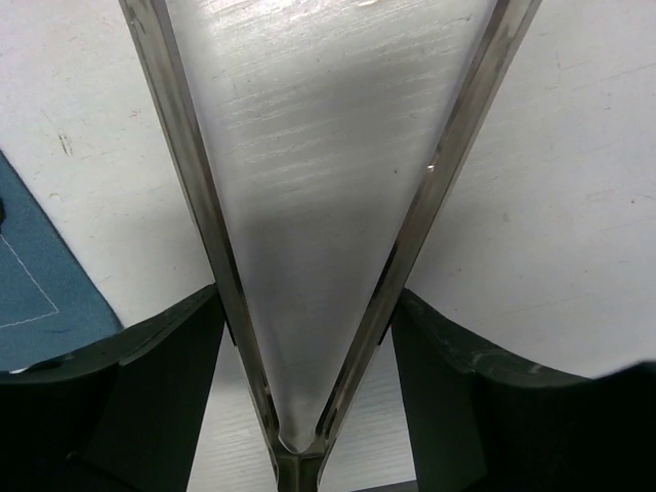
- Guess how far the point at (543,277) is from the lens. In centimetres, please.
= 14.6
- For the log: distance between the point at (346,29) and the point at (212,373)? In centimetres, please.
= 11.5
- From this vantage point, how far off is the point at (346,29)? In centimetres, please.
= 10.9
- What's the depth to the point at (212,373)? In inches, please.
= 5.4
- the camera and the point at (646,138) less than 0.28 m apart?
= yes
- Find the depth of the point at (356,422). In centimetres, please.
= 18.6
